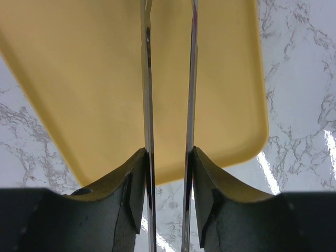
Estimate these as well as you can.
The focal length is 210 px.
> is the tray at (79, 79) further away than 20 inches from cam
Write 1 for yes and 0 for no.
0
> is the spot at (44, 33) further away than 10 inches from cam
Write 1 for yes and 0 for no.
0
> is the spot at (172, 109) further away than 4 inches from cam
Write 1 for yes and 0 for no.
1
> is the spot at (254, 152) further away than 22 inches from cam
Write 1 for yes and 0 for no.
0
> is the spot at (156, 81) further away than 10 inches from cam
Write 1 for yes and 0 for no.
0
> is the spot at (31, 139) further away than 20 inches from cam
Write 1 for yes and 0 for no.
0
> Let me know whether the spot at (257, 70) is farther from the camera than 4 inches. Write 1 for yes and 0 for no.
1
> From the camera, how far is the spot at (90, 142) in inches?
8.9
